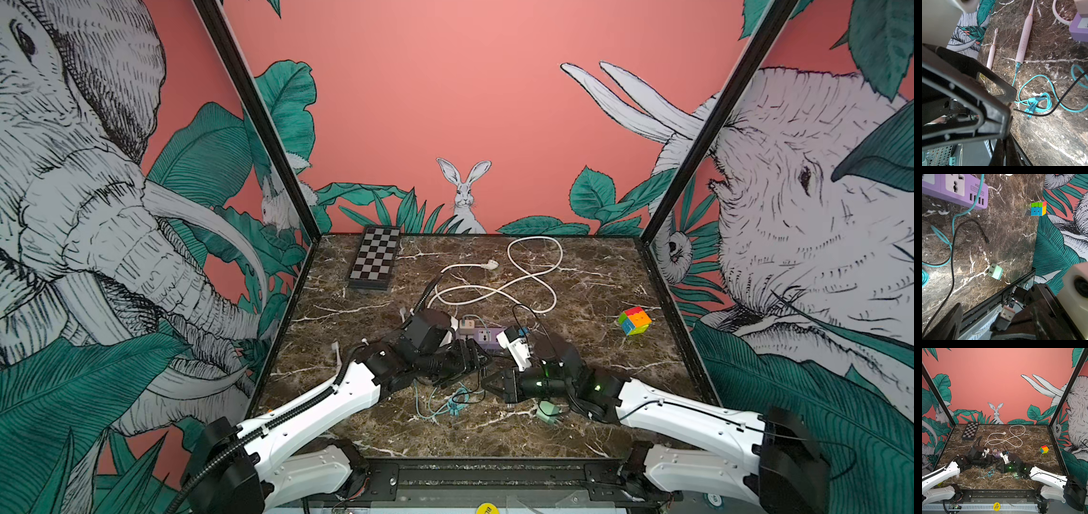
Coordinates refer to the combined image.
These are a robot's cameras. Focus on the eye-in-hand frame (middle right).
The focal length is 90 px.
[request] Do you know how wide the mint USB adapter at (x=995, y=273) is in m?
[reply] Around 0.049m, I'd say.
